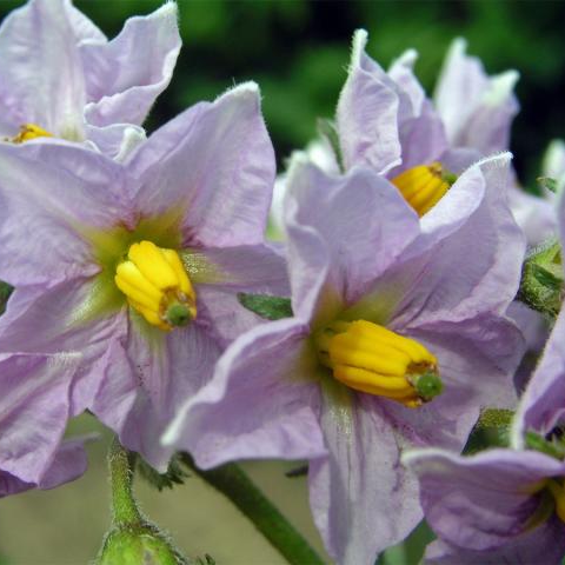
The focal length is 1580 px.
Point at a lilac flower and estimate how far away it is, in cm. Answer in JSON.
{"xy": [344, 357], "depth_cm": 11.7}
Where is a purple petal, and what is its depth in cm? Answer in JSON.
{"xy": [473, 259], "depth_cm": 11.9}
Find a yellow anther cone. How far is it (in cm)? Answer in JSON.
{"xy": [379, 361], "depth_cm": 11.6}
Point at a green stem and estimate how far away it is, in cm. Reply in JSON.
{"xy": [123, 486], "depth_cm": 12.5}
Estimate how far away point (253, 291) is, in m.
0.121
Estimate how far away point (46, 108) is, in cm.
13.7
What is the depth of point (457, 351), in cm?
12.3
